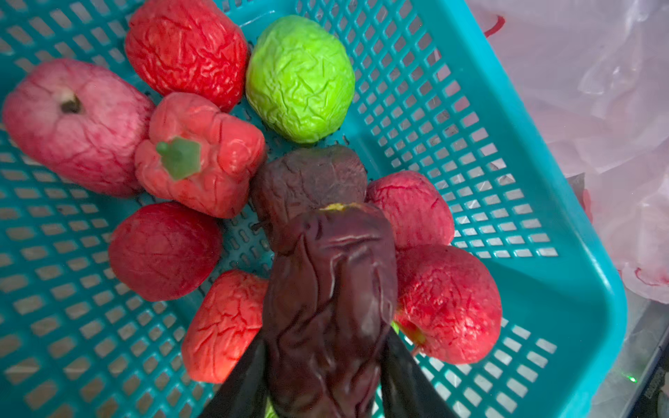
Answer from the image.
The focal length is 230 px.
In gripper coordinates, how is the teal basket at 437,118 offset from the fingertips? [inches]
right by 3.3; up by 2.5; forward by 5.0
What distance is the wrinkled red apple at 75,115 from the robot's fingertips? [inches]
6.3
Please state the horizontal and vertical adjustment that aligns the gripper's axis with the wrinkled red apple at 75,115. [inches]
left by 5.0; up by 2.9
